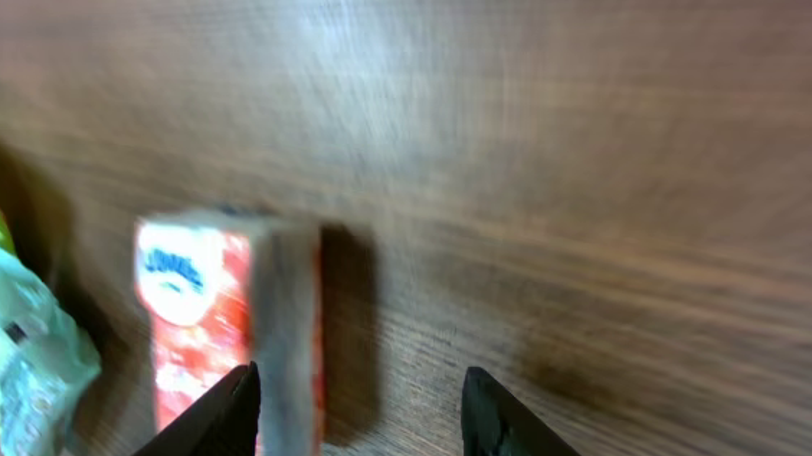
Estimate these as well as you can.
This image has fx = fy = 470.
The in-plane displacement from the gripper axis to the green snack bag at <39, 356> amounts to 0.13 metres left and 0.06 metres down.
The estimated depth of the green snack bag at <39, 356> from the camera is 0.19 metres.
